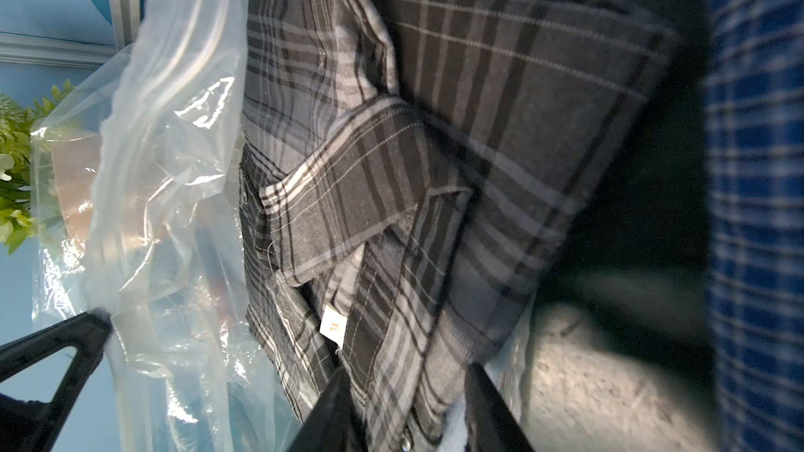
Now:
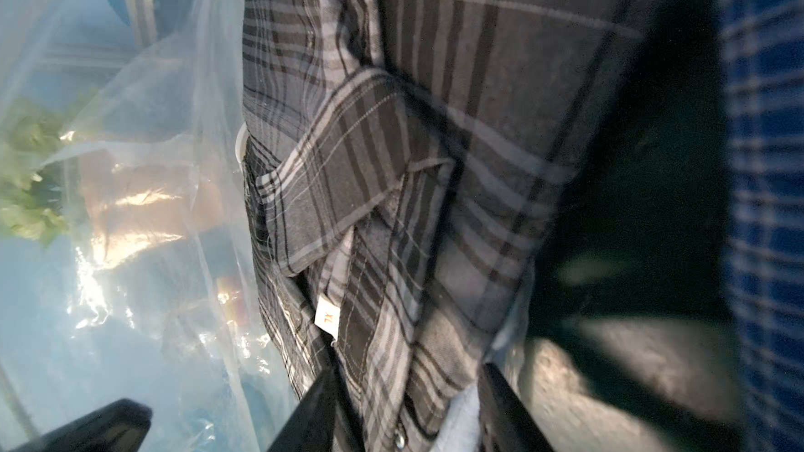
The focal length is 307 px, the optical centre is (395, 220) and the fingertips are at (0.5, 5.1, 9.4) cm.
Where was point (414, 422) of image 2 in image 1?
[419, 428]
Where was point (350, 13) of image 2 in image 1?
[366, 44]
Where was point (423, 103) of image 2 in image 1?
[442, 132]
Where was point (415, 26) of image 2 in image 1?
[437, 64]
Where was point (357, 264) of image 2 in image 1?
[366, 277]
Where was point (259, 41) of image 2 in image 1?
[265, 55]
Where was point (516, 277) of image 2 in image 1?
[526, 293]
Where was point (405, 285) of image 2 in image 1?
[418, 299]
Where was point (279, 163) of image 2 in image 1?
[285, 175]
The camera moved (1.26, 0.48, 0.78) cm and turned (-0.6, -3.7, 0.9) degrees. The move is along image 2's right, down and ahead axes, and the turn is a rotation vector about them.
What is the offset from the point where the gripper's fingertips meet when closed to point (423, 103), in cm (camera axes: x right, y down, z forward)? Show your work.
In image 1: (442, 132)
Lens distortion: small
Corrected for the turn = (442, 132) rotated by (0.6, 3.7, -0.9) degrees = (461, 127)
Shift in x = 461 − 423 = 38 px
Pixels from centre = 461 − 395 = 66 px
Depth = (focal length × move right − pixels from centre × move ahead) / shift = (307 × 1.26 − 66 × 0.78) / 38 = (386.82 − 51.48) / 38 = 335.34 / 38 = 8.8 cm
Right of the camera ≈ 0.8 cm
Down from the camera ≈ -3.2 cm
From the fingertips = (right, down, depth) − fingertips = (0.8, -3.2, 8.8) − (0.5, 5.1, 9.4) = (0.3, -8.3, -0.6) cm
Is that point where the fingertips would close? no
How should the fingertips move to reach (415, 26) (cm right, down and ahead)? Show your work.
In image 1: (437, 64)
Lens distortion: small
Corrected for the turn = (437, 64) rotated by (0.6, 3.7, -0.9) degrees = (455, 57)
Shift in x = 455 − 415 = 40 px
Pixels from centre = 455 − 395 = 60 px
Depth = (focal length × move right − pixels from centre × move ahead) / shift = (307 × 1.26 − 60 × 0.78) / 40 = (386.82 − 46.8) / 40 = 340.02 / 40 = 8.5 cm
Right of the camera ≈ 0.6 cm
Down from the camera ≈ -5.0 cm
From the fingertips = (right, down, depth) − fingertips = (0.6, -5.0, 8.5) − (0.5, 5.1, 9.4) = (0.1, -10.1, -0.9) cm
Is that point where the fingertips would close? no
